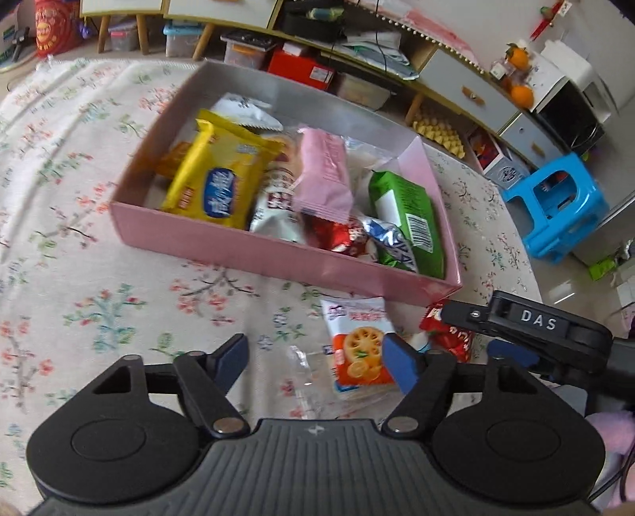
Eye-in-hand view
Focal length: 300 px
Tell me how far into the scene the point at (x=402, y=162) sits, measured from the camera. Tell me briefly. Roughly 32.2 cm.
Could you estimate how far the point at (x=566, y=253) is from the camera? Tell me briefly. The camera is 105.8 cm from the point at (x=566, y=253).
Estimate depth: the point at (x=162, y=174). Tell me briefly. That's 18.8 cm.
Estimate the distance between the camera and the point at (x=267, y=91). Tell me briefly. 26.0 cm from the camera.
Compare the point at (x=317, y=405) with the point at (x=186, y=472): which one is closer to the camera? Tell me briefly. The point at (x=186, y=472) is the nearer one.
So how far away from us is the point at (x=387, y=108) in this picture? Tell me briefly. Somewhere near 105.4 cm.
